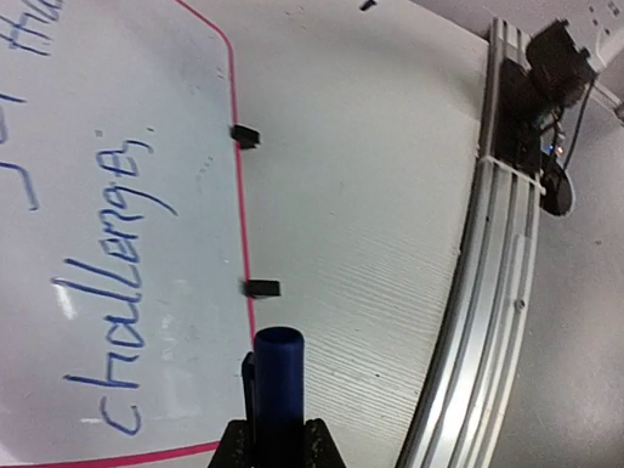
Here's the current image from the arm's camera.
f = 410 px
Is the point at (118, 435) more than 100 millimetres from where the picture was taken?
yes
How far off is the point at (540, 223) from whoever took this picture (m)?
0.470 metres
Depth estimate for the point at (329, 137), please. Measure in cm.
45.1 centimetres
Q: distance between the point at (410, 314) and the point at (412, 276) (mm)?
39 millimetres
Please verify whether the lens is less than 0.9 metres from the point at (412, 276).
yes
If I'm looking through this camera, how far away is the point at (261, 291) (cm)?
33.5 centimetres
